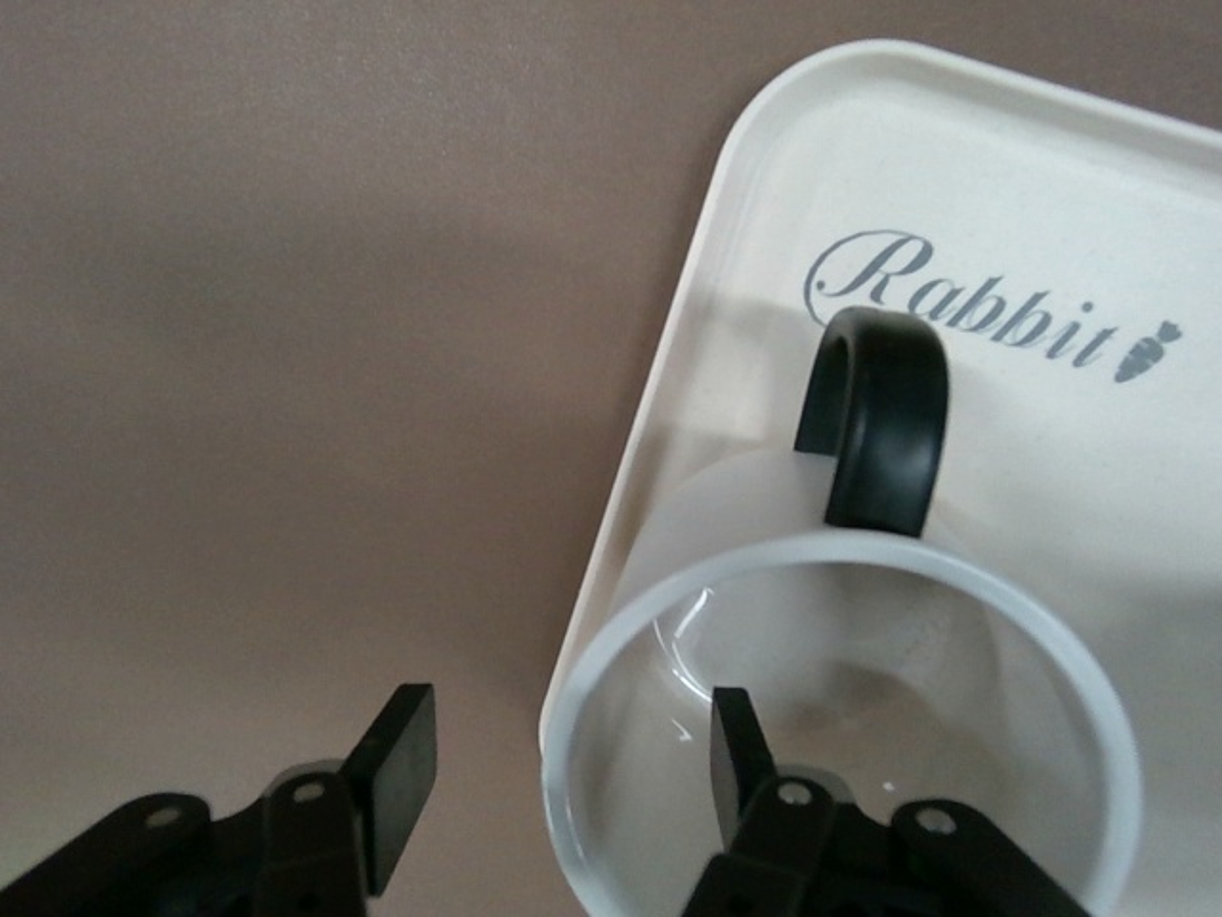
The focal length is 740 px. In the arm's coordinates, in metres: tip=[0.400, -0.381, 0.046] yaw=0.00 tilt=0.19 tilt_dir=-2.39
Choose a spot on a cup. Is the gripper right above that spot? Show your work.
Cup: pixel (841, 726)
Going straight down, the gripper lands at: (607, 639)
Offset right in the picture ≈ 0.067 m
Offset up in the picture ≈ -0.022 m
Picture right, in the arm's axes = (cos(yaw), sin(yaw)) = (cos(0.00), sin(0.00)) = (1.000, 0.000)
Picture up, in the arm's axes = (-sin(yaw), cos(yaw)) = (0.000, 1.000)
Move = offset right × picture right + offset up × picture up = 0.067 × (1.000, 0.000) + (-0.022) × (0.000, 1.000) = (0.067, -0.022) m
Target = tip + move = (0.400, -0.381) + (0.067, -0.022) = (0.467, -0.403) m
Length of the move = √(0.067² + (-0.022)²) = 0.071 m
Lined up (within 0.02 m)? 0.071 ≥ 0.02, so no
